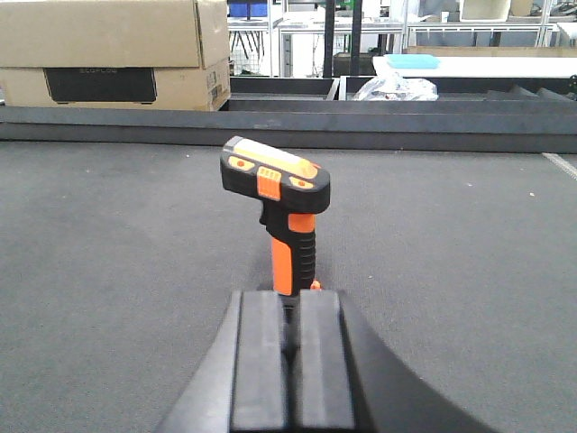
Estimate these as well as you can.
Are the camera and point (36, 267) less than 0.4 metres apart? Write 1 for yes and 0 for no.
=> 0
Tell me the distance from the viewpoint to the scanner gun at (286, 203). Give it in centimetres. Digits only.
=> 39.5
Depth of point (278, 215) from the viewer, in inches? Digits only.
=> 16.4
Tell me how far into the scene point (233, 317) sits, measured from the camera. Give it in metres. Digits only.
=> 0.101
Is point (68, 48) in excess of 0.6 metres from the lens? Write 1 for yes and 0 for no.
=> 1
